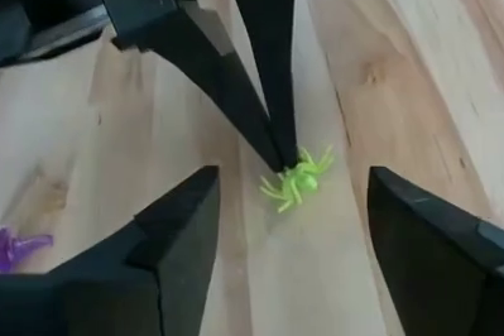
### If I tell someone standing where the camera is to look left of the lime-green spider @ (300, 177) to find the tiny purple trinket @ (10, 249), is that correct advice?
yes

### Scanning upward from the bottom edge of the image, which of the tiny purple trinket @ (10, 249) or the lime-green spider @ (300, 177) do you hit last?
the lime-green spider

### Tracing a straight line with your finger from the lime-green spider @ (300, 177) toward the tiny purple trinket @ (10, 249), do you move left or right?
left

